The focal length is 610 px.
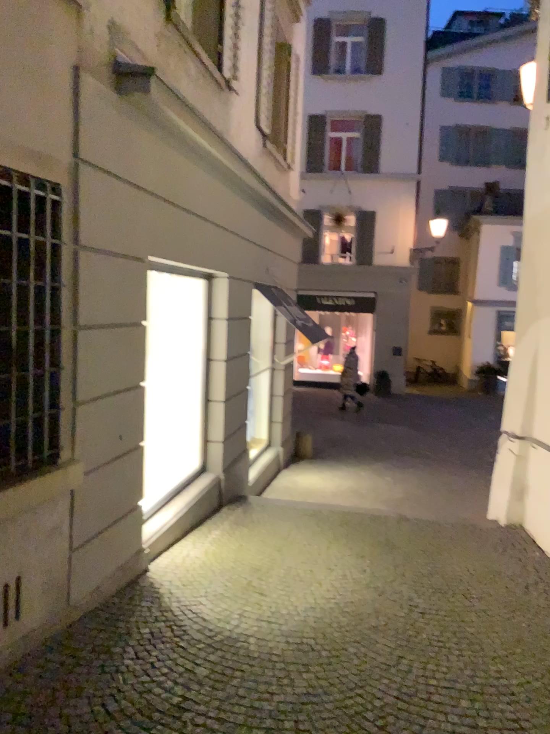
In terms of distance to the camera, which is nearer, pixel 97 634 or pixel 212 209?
pixel 97 634

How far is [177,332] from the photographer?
15.3 feet

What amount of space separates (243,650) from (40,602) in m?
1.07

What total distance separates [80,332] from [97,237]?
510 millimetres

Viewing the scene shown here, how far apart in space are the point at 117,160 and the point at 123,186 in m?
0.15

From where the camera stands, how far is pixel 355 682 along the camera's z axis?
9.78 feet

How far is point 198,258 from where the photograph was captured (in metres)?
4.72

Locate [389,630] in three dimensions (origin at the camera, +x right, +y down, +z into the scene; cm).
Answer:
(67, 158, 356)

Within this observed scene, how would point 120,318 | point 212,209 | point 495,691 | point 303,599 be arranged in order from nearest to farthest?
point 495,691
point 120,318
point 303,599
point 212,209

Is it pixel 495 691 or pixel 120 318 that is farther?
pixel 120 318

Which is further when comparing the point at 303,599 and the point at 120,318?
the point at 303,599

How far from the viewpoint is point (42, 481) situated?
9.44 feet

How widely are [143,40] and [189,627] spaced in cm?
342

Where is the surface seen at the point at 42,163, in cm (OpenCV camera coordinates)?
(-105, -88, 276)

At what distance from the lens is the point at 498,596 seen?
4.14 metres

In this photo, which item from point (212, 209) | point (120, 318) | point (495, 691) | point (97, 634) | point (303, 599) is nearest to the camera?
point (495, 691)

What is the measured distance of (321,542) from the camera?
498 cm

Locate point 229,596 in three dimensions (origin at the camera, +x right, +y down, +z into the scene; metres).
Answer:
(-0.28, 1.50, 3.85)

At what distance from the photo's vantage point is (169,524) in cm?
472

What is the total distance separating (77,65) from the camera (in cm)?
296

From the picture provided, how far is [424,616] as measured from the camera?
3.77 m

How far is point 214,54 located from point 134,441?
10.3 feet

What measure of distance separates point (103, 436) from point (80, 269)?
95 centimetres
